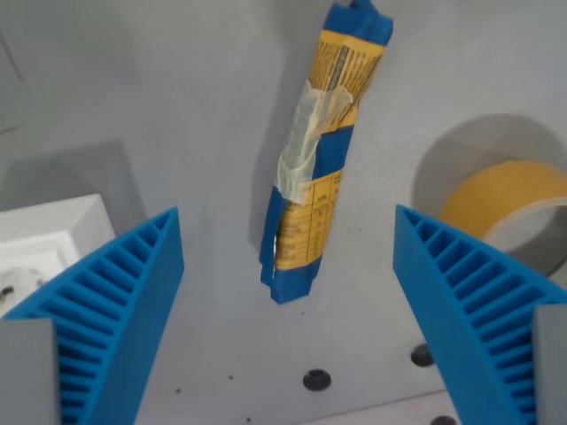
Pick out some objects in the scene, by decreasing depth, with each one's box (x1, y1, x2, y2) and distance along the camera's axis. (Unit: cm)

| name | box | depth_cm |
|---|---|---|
| yellow tape roll | [439, 161, 567, 239] | 26.8 |
| white plastic box | [0, 194, 114, 316] | 25.6 |
| blue and yellow packet | [260, 0, 392, 304] | 23.1 |

